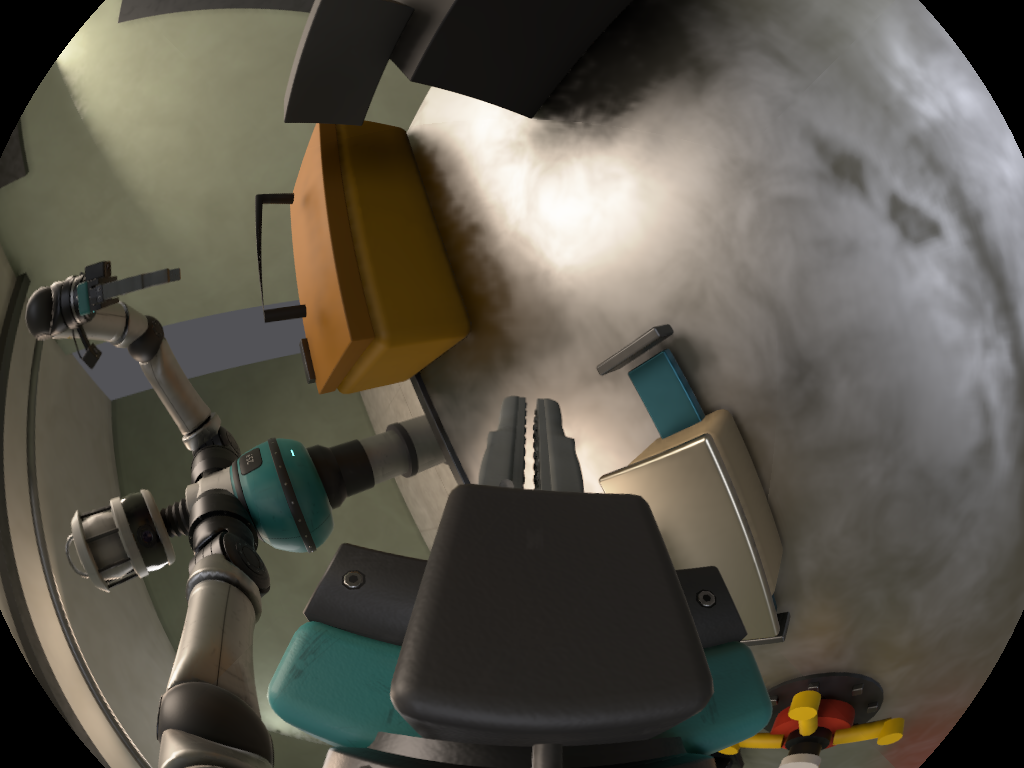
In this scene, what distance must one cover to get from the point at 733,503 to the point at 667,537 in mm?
45

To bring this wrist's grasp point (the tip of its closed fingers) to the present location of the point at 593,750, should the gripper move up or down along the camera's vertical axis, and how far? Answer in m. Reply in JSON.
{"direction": "down", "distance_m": 0.026}

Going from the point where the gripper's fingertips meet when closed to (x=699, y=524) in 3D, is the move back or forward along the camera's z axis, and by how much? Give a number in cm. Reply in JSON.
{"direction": "back", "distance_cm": 2.2}

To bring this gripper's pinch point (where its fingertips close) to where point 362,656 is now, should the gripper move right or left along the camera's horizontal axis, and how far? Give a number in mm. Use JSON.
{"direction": "left", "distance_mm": 32}

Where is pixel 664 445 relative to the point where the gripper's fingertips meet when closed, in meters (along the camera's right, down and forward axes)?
(0.089, 0.025, 0.031)

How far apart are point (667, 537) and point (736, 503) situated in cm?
4.6

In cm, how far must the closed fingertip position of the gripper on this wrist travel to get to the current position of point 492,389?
21.3

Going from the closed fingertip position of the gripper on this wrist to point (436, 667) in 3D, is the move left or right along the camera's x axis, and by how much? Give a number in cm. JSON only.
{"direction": "left", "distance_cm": 1.6}

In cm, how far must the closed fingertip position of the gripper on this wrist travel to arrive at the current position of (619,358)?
8.5

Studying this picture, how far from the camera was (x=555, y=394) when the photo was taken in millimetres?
314

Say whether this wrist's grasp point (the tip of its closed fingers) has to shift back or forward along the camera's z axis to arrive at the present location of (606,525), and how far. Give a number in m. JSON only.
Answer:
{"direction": "back", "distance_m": 0.126}

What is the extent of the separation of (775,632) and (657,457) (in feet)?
0.449

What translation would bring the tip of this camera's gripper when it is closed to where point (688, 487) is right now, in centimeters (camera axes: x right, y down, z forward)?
(8.0, 3.8, -2.0)

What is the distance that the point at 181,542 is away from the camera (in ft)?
5.669

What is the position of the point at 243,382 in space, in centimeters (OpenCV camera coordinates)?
(-280.0, -1.6, 274.1)

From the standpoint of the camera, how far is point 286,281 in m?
2.171

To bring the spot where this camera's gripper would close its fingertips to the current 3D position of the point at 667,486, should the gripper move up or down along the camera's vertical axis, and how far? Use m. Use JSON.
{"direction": "down", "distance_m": 0.039}

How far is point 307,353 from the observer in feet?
1.285

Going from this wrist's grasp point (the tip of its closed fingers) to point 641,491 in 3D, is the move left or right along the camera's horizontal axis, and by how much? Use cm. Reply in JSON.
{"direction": "right", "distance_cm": 6.2}

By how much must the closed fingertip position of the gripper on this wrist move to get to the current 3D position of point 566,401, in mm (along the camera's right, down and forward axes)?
(41, 2, 138)
